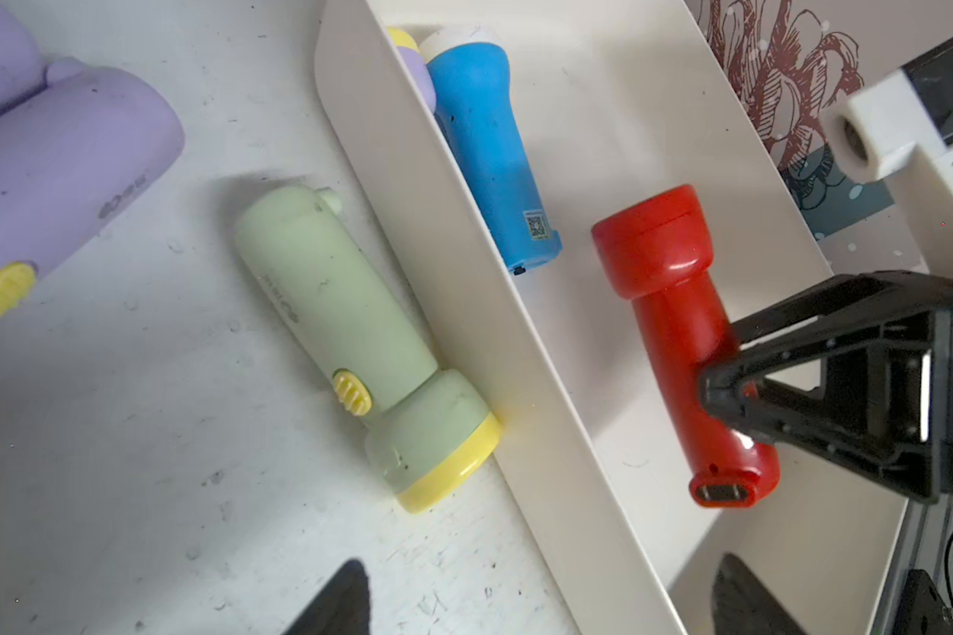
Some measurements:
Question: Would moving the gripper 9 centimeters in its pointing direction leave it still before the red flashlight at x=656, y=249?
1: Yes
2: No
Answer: 1: Yes

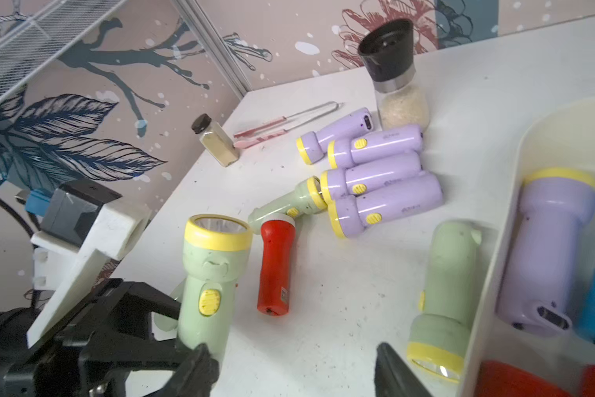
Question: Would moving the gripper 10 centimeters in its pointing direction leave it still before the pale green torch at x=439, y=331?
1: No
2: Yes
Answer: 1: No

